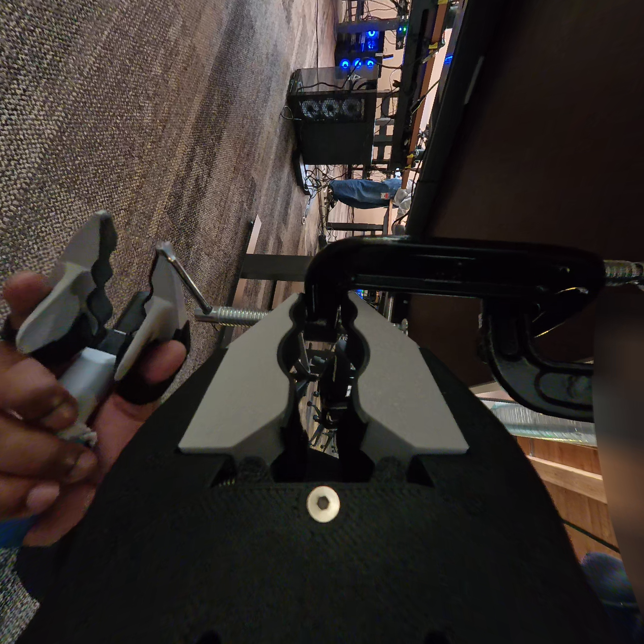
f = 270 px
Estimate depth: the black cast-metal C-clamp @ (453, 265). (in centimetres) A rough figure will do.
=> About 11 centimetres.
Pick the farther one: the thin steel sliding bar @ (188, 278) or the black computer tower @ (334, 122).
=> The more distant is the black computer tower.
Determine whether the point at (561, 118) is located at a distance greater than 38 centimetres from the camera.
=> No.
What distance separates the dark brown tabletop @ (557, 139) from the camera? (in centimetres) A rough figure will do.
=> Its depth is about 22 centimetres.
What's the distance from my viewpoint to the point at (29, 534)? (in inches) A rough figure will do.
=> Its depth is about 5 inches.
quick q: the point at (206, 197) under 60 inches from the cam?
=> Yes.
